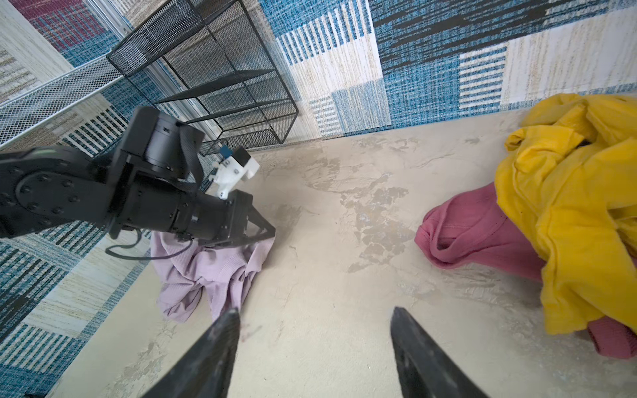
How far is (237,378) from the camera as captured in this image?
317 millimetres

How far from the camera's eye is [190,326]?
1.346 ft

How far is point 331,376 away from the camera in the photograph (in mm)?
272

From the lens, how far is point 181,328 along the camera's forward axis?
41.7cm

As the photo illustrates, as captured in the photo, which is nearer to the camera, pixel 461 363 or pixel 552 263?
pixel 552 263

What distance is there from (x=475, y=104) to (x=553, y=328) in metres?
0.415

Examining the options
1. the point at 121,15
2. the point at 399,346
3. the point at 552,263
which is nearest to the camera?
the point at 399,346

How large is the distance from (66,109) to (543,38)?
2.942 feet

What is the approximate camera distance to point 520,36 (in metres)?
0.370

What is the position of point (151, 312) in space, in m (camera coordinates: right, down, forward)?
(-0.349, 0.233, 0.478)

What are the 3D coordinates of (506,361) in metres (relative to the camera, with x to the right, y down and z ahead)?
(0.189, 0.152, 0.219)

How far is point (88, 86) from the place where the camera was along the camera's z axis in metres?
0.528

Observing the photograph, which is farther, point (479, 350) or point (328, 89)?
point (328, 89)

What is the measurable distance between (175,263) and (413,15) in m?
0.585

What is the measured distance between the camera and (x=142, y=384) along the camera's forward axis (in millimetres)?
376

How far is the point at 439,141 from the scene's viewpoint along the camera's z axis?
442mm

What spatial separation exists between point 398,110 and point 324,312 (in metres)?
0.442

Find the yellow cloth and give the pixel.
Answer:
(569, 206)

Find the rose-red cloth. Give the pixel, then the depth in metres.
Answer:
[475, 233], 0.279 metres

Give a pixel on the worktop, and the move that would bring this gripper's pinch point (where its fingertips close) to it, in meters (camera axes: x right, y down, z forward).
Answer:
(345, 276), offset (0.048, 0.066, 0.252)
